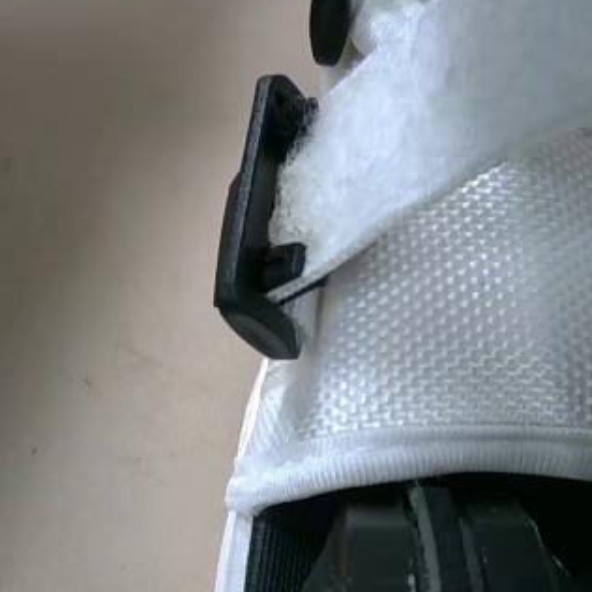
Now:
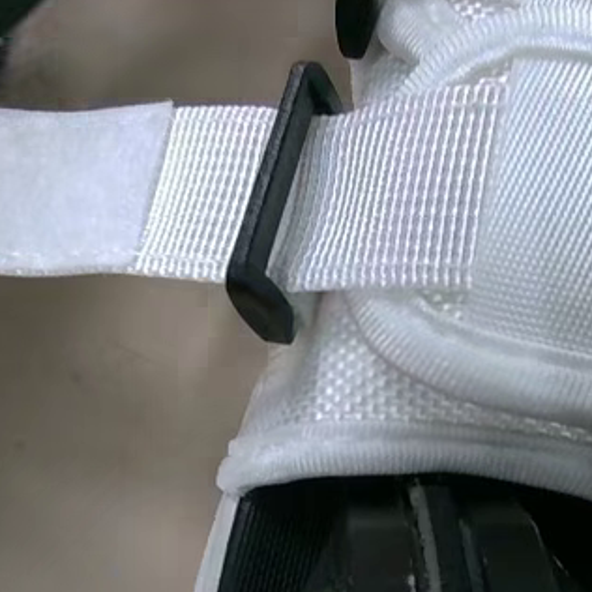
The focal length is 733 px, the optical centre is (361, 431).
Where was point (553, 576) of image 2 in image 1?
on the gripper
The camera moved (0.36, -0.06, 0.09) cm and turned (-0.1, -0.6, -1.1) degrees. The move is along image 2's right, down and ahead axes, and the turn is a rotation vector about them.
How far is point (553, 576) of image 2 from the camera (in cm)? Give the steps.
Same point in image 1: it moves with the camera, so can't triangulate
Depth by eye ≈ 6.8 cm
